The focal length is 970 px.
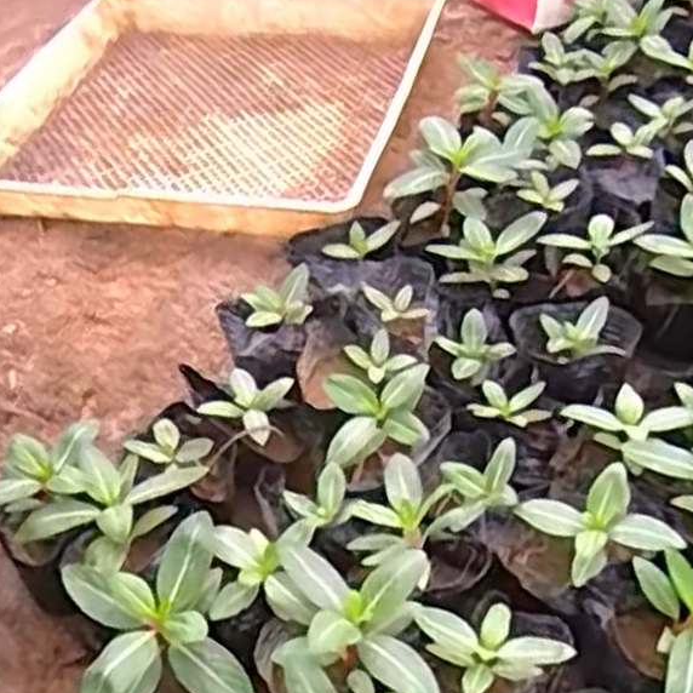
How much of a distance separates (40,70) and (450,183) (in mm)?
607

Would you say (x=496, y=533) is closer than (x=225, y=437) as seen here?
Yes

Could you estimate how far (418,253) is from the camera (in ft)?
2.37

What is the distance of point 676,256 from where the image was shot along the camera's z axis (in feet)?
2.18

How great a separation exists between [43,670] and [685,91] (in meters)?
0.70

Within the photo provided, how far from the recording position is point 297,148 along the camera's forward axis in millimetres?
991

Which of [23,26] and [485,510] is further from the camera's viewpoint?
[23,26]

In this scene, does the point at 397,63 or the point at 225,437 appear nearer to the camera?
the point at 225,437

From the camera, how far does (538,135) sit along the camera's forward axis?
2.689 ft

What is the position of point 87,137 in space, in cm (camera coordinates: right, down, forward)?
(-28.2, -22.8, 104.0)

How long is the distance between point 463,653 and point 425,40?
78.3 cm

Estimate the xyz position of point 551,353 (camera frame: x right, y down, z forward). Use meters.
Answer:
(0.134, 0.004, 0.638)

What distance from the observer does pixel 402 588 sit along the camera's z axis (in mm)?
472

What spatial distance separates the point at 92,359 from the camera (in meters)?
0.77

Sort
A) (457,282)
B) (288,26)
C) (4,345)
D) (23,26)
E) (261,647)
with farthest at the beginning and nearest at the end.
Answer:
(23,26), (288,26), (4,345), (457,282), (261,647)

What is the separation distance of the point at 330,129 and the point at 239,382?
1.451ft

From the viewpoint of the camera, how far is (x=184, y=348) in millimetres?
786

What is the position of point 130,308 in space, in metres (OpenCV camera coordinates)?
(-0.185, -0.033, 0.819)

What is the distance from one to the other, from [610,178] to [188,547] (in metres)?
0.47

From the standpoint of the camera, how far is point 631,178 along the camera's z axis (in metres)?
0.80

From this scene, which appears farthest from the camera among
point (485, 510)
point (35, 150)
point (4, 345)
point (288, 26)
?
point (288, 26)

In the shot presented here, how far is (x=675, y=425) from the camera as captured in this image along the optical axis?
0.56 m

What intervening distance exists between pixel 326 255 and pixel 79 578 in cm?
33.1
